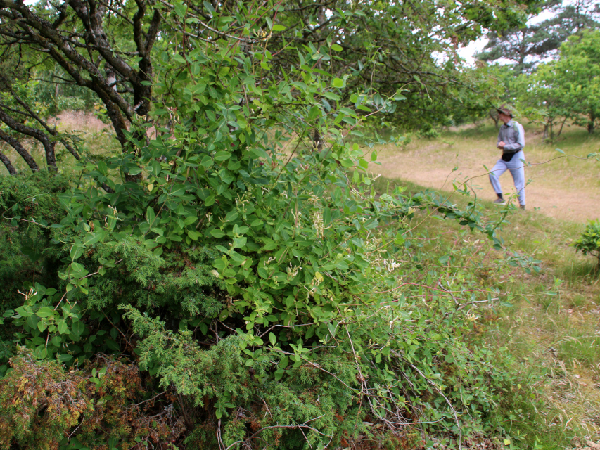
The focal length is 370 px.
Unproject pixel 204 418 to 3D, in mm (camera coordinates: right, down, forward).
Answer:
(-480, 971, 1866)

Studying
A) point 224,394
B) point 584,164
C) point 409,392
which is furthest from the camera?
point 584,164

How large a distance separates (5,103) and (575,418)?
6.30 metres

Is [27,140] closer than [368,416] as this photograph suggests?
No

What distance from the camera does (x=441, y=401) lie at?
223 centimetres

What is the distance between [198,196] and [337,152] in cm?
80

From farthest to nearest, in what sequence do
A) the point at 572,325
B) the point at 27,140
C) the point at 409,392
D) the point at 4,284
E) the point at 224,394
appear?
the point at 27,140 > the point at 572,325 > the point at 409,392 > the point at 4,284 > the point at 224,394

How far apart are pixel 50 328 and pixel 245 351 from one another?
0.78 m

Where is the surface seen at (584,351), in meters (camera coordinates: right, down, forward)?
(2.26, 1.01, 2.95)

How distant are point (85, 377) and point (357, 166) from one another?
1539 millimetres

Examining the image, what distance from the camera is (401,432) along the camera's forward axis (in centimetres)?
196

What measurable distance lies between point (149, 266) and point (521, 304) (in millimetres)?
3490

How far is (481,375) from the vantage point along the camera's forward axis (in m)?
2.37

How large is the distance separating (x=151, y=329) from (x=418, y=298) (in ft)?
5.21

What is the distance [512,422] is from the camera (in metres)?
2.27

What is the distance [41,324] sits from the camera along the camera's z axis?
1456 mm

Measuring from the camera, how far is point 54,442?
55.5 inches

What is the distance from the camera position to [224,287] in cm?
170

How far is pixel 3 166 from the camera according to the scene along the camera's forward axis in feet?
19.8

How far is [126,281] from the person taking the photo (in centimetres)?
173

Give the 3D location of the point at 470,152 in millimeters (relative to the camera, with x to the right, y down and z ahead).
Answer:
(9018, -3837, 19535)

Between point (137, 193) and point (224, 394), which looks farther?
point (137, 193)

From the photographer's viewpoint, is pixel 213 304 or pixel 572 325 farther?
pixel 572 325
